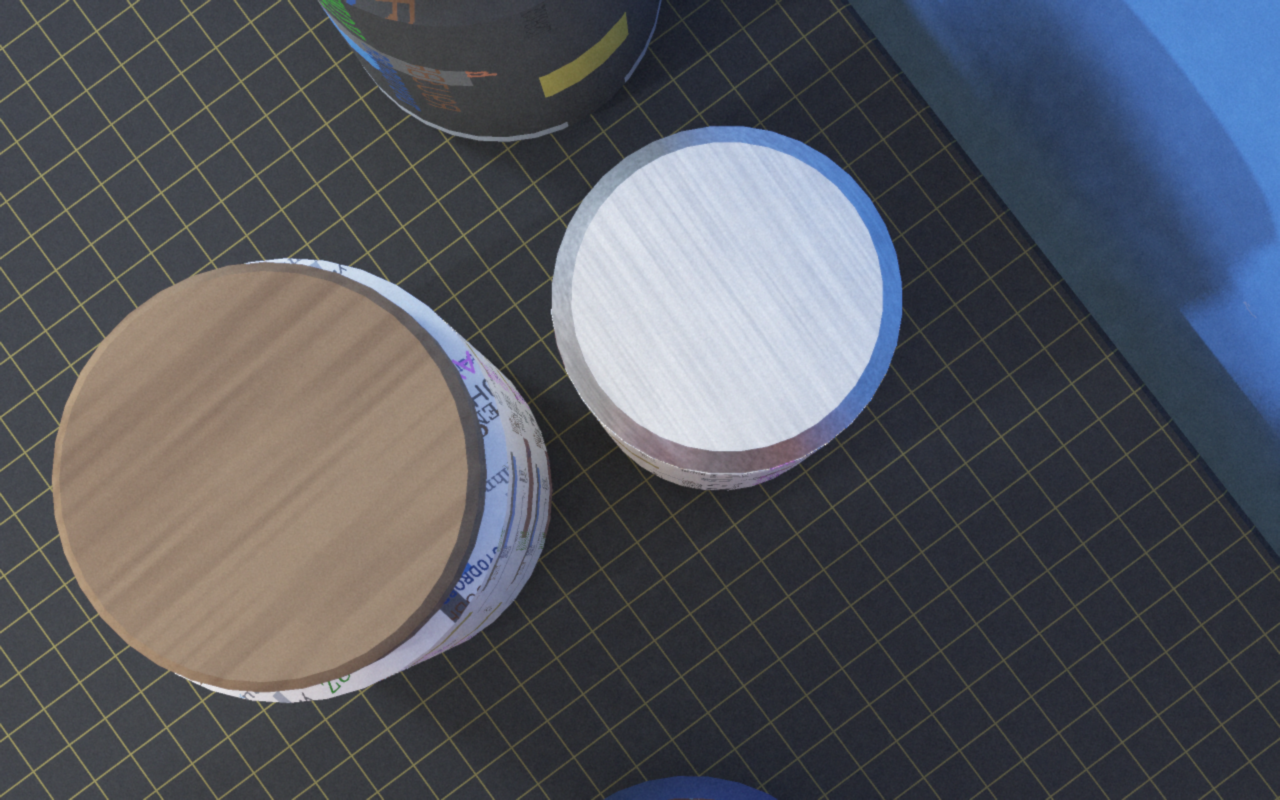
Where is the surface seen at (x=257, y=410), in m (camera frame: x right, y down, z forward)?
(-0.068, 0.002, 0.329)

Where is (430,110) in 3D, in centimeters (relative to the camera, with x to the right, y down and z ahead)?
(-5.0, -6.9, 44.2)

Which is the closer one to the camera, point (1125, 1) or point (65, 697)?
point (1125, 1)

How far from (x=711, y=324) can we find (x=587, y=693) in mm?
148

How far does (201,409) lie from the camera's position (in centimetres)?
33.0

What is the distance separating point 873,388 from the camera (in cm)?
34.4

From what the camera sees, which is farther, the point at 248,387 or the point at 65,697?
the point at 65,697

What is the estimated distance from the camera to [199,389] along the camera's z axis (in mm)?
330

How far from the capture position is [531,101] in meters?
0.428

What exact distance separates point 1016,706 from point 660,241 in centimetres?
17.8

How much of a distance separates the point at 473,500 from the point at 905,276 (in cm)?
17.4

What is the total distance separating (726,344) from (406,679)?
0.529ft

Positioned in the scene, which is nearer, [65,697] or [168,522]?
[168,522]

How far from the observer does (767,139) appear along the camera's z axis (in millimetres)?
346

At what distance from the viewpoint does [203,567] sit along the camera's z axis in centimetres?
32.7

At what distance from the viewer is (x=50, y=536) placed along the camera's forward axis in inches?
18.32

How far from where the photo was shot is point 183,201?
18.54 inches
